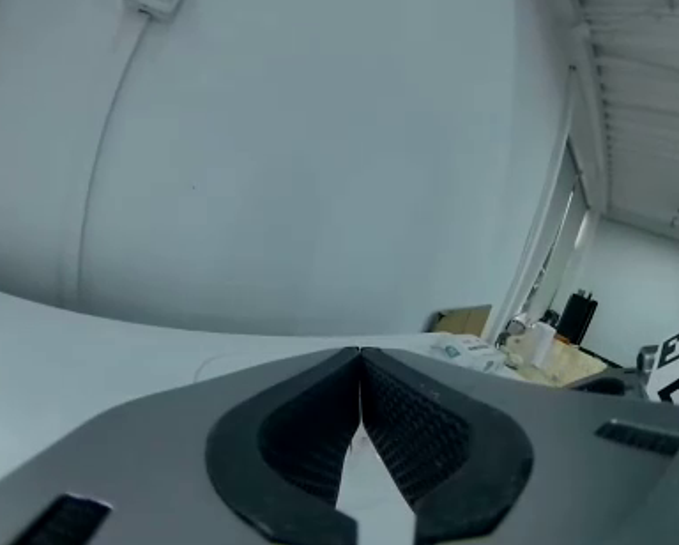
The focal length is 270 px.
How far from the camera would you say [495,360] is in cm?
52.2

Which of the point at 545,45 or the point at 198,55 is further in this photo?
the point at 545,45

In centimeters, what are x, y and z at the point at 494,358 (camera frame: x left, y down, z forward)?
(-32.5, 19.4, 52.2)

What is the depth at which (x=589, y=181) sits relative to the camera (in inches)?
99.20

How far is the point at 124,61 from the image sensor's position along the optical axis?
0.872ft

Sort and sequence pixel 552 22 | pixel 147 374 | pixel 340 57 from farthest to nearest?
pixel 552 22
pixel 340 57
pixel 147 374

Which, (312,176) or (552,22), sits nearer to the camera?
(312,176)

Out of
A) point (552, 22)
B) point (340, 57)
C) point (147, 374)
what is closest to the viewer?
point (147, 374)

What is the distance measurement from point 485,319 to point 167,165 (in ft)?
4.982

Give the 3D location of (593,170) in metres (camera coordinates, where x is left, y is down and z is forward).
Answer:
(-3.100, -1.101, 2.300)

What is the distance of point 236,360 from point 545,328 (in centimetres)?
166.2

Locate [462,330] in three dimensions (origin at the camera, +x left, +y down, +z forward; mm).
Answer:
(-572, 285, 1197)

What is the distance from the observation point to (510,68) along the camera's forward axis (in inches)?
28.89

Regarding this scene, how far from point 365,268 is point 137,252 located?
1.698ft

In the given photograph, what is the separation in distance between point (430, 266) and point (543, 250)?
8.293 ft

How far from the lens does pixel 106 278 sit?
15.53 inches

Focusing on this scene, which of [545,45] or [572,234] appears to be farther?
[572,234]

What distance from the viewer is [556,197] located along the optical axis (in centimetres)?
214.5

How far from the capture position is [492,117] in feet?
2.554

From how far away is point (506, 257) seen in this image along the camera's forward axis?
128.6 centimetres

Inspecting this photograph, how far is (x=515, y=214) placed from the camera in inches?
46.12

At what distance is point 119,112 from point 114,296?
0.316 meters

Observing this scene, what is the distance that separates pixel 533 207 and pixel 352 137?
1353mm
